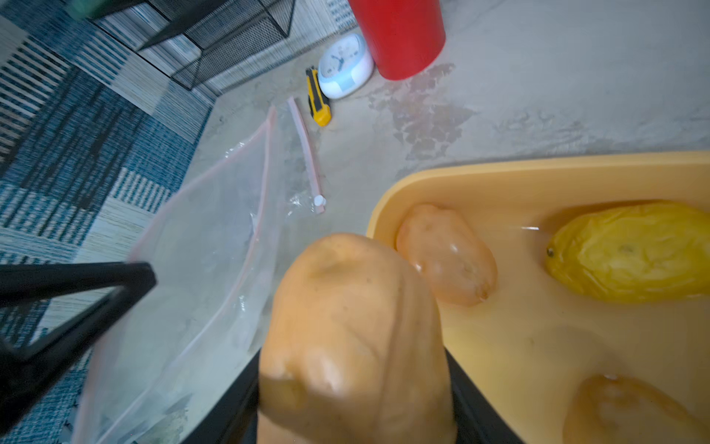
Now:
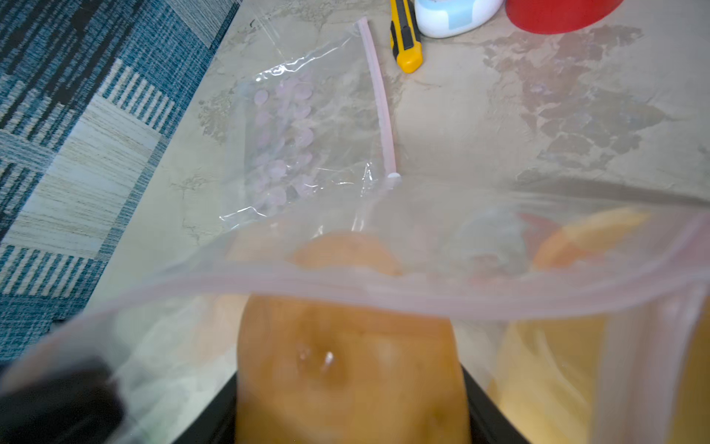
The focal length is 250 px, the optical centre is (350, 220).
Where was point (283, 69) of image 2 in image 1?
[242, 145]
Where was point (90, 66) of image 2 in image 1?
[103, 177]
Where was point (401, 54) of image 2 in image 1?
[315, 115]
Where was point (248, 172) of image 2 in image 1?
[223, 225]
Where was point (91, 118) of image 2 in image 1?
[105, 215]
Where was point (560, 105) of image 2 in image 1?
[415, 122]
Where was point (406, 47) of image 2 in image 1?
[318, 110]
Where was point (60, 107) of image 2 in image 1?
[82, 211]
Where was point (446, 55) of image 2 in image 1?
[346, 108]
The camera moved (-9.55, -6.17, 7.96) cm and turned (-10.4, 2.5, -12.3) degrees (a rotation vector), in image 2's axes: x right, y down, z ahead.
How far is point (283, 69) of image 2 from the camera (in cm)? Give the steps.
Match in image 1: (242, 145)
Lens distortion: small, but non-square pixels can throw off triangulation
Depth by eye ≈ 41.5 cm
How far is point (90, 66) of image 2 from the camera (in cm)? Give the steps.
Match in image 1: (103, 177)
Lens distortion: small, but non-square pixels can throw off triangulation
Depth by eye ≈ 40.7 cm
